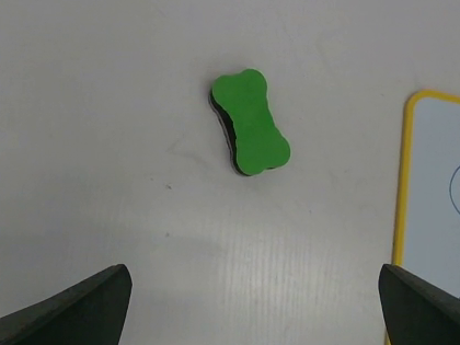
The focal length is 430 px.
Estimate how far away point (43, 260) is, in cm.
27.8
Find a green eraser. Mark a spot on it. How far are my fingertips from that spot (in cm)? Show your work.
Where the fingertips would meet: pixel (253, 274), depth ≈ 14.9 cm
Green eraser: pixel (259, 146), depth ≈ 30.6 cm
Forward = object depth − fingertip depth = 30.6 − 14.9 = 15.7 cm
Right of the fingertips ≈ 0.2 cm
Down from the fingertips ≈ -7.3 cm
Straight-line distance = √(forward² + right² + down²) = √(15.7² + 0.2² + (-7.3)²) = 17.3 cm
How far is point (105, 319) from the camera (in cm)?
12.9
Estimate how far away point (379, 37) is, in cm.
35.2
